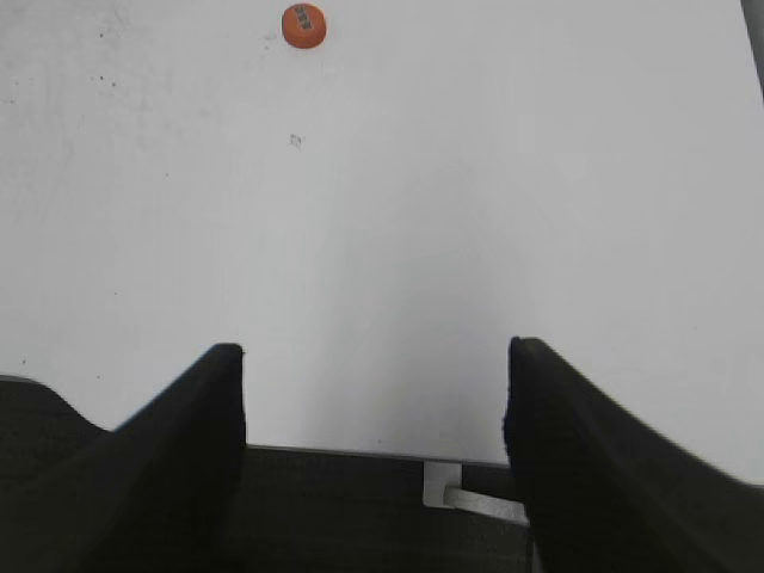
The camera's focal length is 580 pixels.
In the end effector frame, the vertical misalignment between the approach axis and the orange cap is 5.7 centimetres up.
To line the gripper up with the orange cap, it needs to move 4.3 centimetres to the left.
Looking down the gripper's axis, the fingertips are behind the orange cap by 31.8 centimetres.
